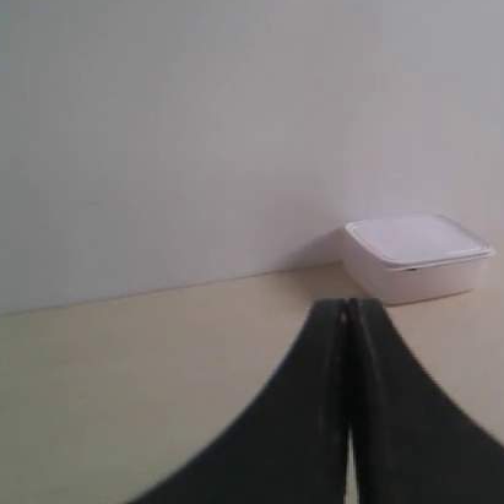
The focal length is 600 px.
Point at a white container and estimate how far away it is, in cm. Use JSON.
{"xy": [418, 258], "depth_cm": 76.1}
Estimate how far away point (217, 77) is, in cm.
66.0
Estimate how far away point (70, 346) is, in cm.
61.7
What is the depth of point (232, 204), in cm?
72.8
